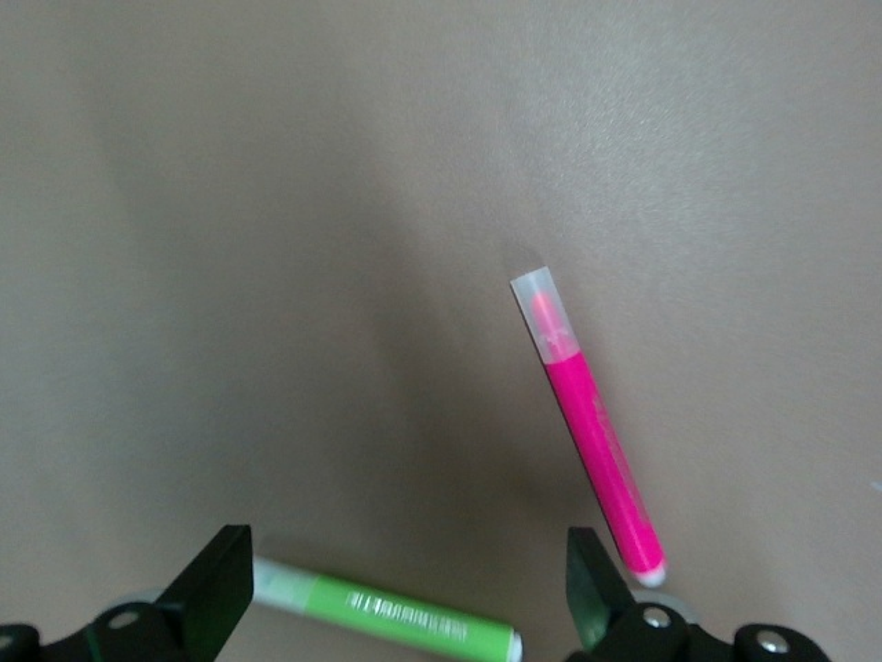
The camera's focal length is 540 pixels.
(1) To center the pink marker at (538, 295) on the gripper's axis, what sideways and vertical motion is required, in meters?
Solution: 0.046 meters to the right, 0.074 meters up
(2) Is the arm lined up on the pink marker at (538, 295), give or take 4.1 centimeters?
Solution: nope
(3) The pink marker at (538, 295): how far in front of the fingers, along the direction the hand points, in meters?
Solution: about 0.049 meters
